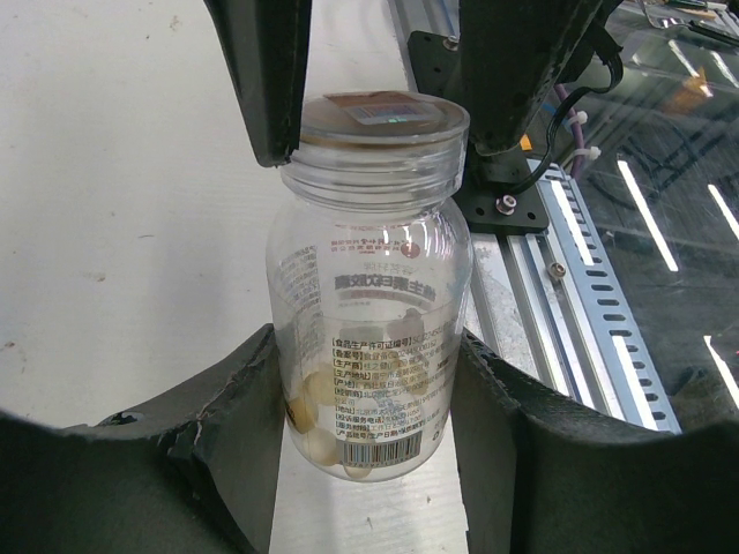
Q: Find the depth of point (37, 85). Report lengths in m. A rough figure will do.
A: 0.25 m
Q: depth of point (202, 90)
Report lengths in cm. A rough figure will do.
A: 28 cm
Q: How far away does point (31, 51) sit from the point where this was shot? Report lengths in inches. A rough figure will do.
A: 10 in
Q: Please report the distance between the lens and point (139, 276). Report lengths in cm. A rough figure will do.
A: 21 cm
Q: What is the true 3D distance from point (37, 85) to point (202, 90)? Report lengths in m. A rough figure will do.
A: 0.09 m
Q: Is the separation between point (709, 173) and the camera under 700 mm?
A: yes
